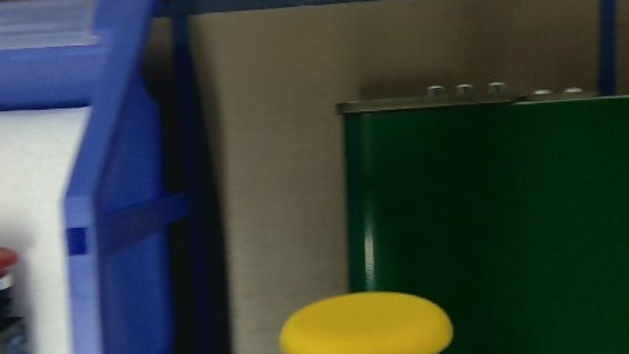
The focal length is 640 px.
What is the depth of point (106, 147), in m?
0.25
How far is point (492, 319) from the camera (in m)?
0.31
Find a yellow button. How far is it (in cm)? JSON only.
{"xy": [373, 331], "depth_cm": 14.7}
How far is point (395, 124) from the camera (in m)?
0.29
